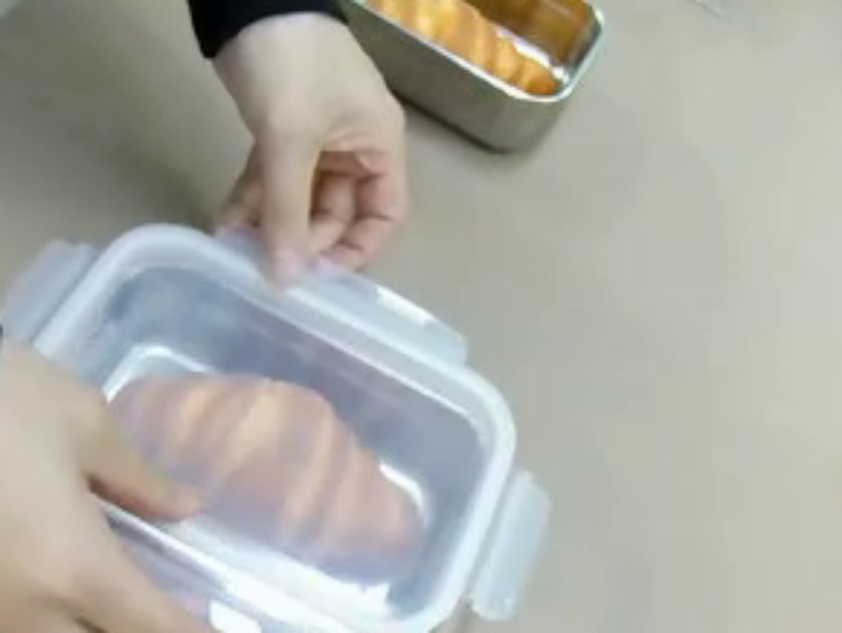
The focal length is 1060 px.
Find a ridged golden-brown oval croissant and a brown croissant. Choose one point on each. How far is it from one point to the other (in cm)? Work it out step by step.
Ridged golden-brown oval croissant: at (268, 451), depth ≈ 42.5 cm
Brown croissant: at (442, 21), depth ≈ 61.6 cm
Difference across the image ≈ 27.2 cm
Depth difference = 61.6 − 42.5 = 19.1 cm
Distance = √(difference across the image² + depth difference²) = √(27.2² + 19.1²) = 33.2 cm
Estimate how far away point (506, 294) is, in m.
0.57
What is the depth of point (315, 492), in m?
0.43
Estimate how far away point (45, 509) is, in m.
0.33
